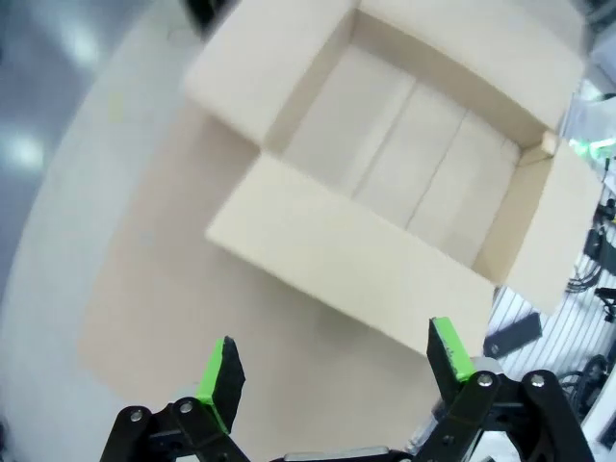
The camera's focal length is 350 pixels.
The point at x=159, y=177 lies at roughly 52.1 cm from the camera.
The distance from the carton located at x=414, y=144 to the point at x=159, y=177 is 40.6 cm.
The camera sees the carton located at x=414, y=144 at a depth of 51.1 cm.
